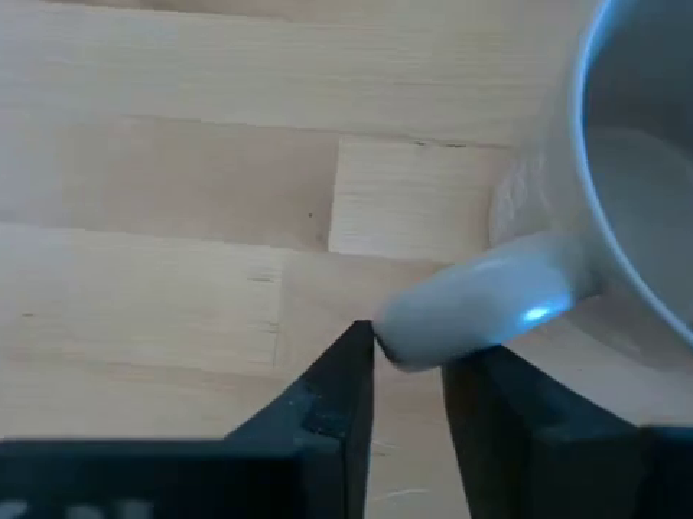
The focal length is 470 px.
Of the spot at pixel (342, 424) and the grey-beige mug at (664, 188), the one sitting further away is the grey-beige mug at (664, 188).
Between the spot at pixel (168, 166) and the spot at pixel (363, 444), the one closer to the camera is the spot at pixel (363, 444).
The real-world distance between the grey-beige mug at (664, 188) and the spot at pixel (168, 166) is approximately 7.4 inches.
The camera is separated from the spot at pixel (322, 33) by 7.4 inches.
